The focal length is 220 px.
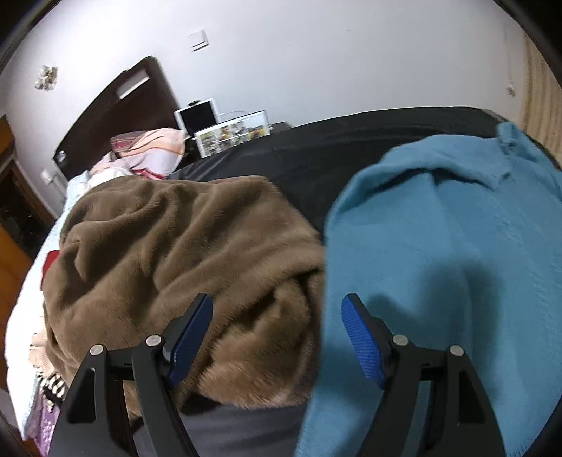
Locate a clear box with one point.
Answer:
[235,132]

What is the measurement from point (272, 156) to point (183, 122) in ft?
2.393

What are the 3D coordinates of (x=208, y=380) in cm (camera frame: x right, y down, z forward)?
(-4.4, 9.2, 11.3)

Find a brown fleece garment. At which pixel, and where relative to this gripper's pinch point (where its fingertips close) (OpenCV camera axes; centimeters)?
[176,246], offset (-9.0, -2.7, 4.9)

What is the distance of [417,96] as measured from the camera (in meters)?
0.658

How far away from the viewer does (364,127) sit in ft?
1.142

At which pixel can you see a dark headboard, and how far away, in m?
(119, 109), 0.852 m

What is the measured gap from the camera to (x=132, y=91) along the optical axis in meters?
0.773

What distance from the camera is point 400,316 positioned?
0.124 meters

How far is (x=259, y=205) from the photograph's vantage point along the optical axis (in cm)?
21.4

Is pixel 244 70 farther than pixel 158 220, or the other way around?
pixel 244 70

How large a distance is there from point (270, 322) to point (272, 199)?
4.97 inches

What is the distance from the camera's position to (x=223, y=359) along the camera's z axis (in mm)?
122

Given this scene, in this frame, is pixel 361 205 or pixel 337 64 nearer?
pixel 361 205

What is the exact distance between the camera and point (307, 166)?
0.306 m

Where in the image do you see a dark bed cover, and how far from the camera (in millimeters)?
(309,155), 324 millimeters

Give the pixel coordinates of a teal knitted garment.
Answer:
[439, 246]

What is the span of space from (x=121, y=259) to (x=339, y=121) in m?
0.444

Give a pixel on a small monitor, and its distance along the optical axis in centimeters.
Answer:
[197, 118], 78.5 centimeters

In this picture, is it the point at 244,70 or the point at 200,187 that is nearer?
the point at 200,187

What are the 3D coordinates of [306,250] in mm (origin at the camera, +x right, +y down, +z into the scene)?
(24, 10, 175)

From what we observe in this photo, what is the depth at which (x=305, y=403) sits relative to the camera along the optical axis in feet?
0.412

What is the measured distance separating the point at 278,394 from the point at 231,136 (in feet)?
2.683
